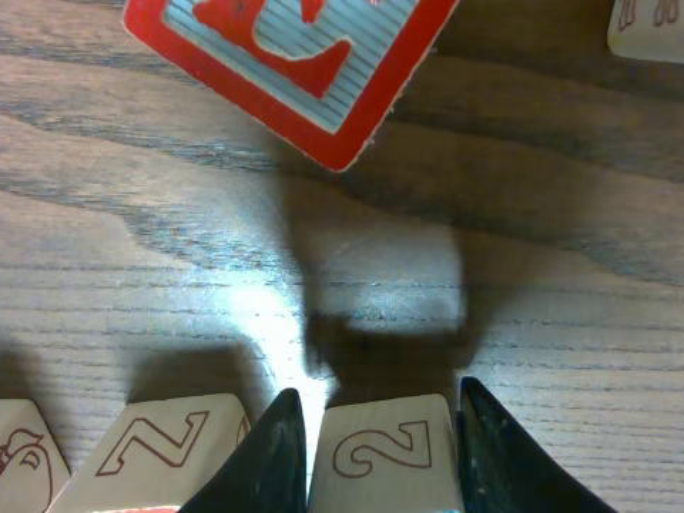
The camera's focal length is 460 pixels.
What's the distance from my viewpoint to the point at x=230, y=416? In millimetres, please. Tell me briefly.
Approximately 108mm.
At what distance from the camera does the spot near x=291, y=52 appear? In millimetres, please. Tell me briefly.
Looks like 51mm.
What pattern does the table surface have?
Dark wood grain
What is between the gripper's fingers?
A pale block with a marking
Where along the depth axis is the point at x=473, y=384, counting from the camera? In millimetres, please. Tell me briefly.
Roughly 88mm.
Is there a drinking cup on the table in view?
No, there is no cup in view.
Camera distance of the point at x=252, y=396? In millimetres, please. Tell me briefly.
Its depth is about 111mm.
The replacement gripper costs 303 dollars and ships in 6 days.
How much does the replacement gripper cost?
The replacement gripper costs 303 dollars.
